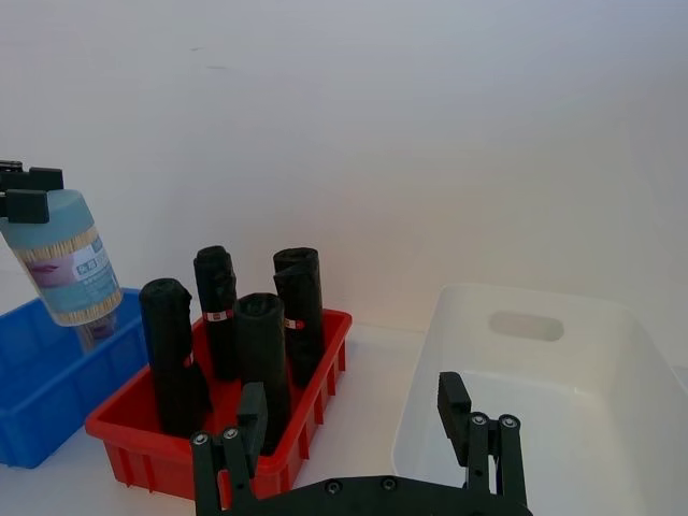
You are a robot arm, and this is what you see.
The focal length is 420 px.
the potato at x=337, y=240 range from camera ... Not visible.
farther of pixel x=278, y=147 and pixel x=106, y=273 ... Pixel x=278, y=147.
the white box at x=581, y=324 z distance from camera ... 17.6 inches.
